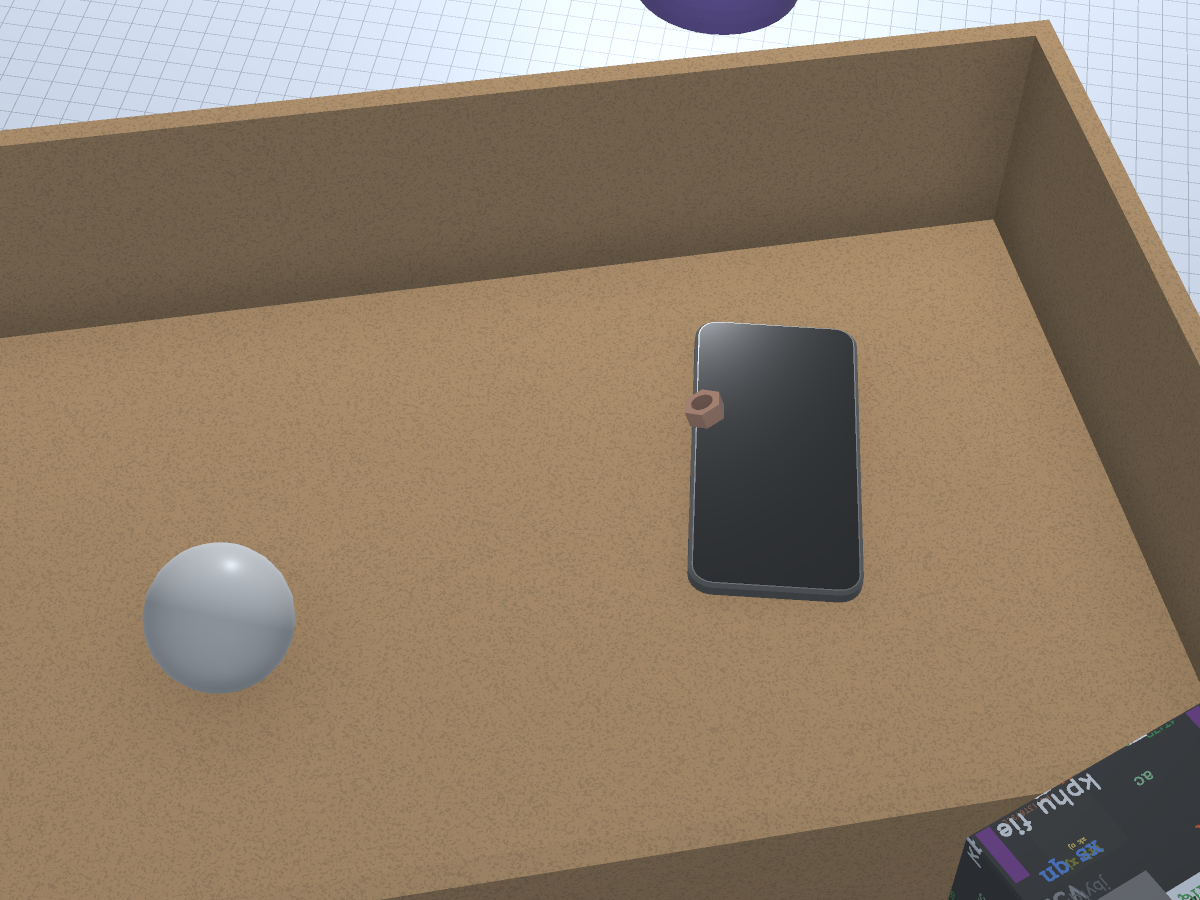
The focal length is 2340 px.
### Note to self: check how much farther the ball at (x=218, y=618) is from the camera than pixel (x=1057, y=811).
Approximately 225 millimetres.

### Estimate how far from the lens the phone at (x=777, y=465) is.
I'd estimate 1047 millimetres.

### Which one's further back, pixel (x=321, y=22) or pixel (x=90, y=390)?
I'd go with pixel (x=321, y=22).

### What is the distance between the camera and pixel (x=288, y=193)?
The depth is 1058 millimetres.

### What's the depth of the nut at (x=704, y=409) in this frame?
Maybe 1052 millimetres.

